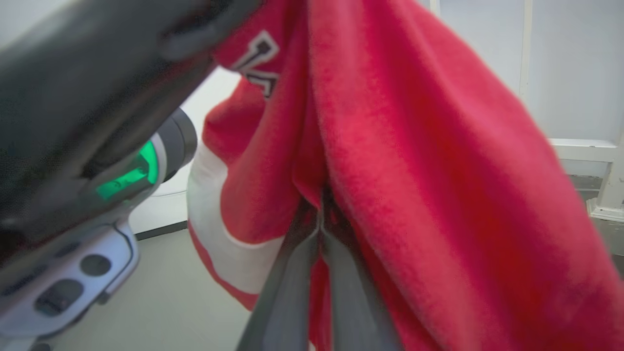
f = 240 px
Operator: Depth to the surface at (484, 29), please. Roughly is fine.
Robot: Looks like 71 centimeters.
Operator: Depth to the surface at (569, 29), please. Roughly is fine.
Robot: Looks like 59 centimeters.
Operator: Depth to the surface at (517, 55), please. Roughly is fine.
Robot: Looks like 69 centimeters.
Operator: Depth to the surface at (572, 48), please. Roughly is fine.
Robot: Looks like 60 centimeters.
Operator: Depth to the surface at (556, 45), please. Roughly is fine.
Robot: Looks like 62 centimeters.
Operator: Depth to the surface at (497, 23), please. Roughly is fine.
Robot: Looks like 69 centimeters.
